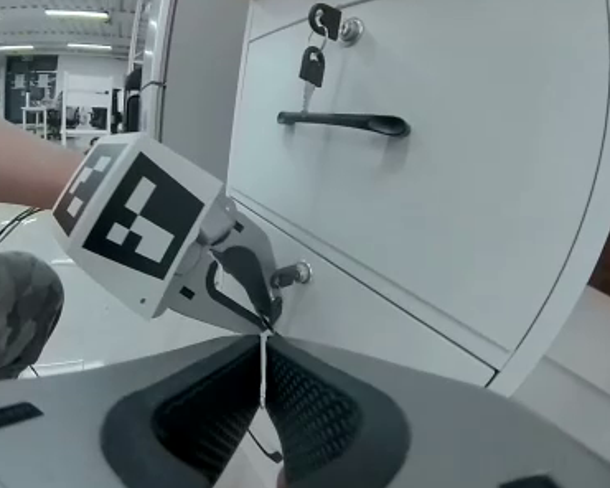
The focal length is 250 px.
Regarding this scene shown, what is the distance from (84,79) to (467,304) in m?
2.30

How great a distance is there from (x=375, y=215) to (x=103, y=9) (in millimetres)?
6411

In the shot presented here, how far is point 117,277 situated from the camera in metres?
0.11

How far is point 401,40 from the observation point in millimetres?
119

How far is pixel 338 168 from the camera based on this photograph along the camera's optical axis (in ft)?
0.57

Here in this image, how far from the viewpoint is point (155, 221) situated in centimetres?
11.5

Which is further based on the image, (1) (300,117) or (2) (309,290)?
(2) (309,290)

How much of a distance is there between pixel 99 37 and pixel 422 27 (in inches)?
256.40

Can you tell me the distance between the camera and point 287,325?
24.2 cm

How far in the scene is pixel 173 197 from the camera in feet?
0.39

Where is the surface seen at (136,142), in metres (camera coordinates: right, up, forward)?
(-0.083, 0.049, 0.099)

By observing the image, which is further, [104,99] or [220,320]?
[104,99]

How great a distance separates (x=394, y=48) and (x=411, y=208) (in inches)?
3.83

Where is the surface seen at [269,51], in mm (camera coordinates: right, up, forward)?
(-30, 192, 206)

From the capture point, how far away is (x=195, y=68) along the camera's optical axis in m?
0.79

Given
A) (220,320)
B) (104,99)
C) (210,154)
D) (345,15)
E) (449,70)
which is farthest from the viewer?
(104,99)

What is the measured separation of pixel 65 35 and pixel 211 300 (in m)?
6.57

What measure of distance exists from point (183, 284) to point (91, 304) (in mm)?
729

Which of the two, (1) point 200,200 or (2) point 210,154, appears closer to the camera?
(1) point 200,200

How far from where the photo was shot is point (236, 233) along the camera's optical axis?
207mm

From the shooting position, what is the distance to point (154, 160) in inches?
4.25

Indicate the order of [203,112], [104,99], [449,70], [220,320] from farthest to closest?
[104,99]
[203,112]
[220,320]
[449,70]

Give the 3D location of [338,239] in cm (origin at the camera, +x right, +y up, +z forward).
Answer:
(2.5, 0.3, 18.2)
